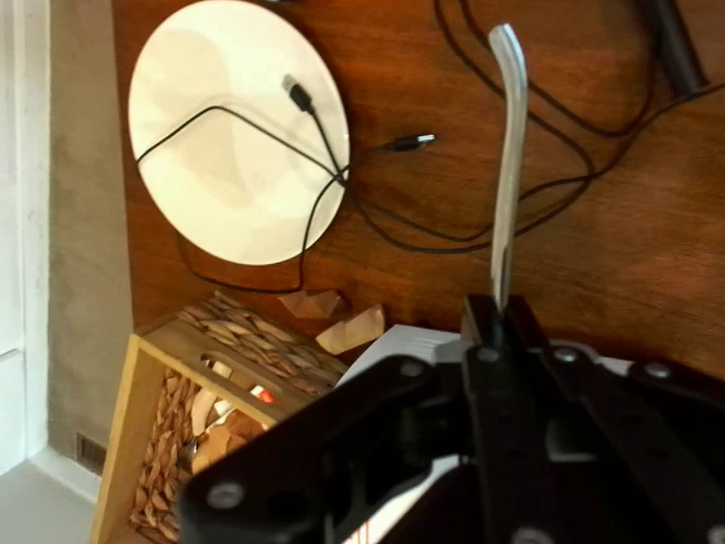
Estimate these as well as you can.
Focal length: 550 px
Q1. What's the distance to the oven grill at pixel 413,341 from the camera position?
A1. 17.3 inches.

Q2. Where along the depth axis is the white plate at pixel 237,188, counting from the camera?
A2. 20.4 inches.

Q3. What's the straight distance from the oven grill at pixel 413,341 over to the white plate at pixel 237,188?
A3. 8.6 inches.

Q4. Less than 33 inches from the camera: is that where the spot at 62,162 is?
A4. No.

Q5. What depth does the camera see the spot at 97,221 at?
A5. 63.3 inches.

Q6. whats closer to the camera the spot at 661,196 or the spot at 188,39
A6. The spot at 661,196.

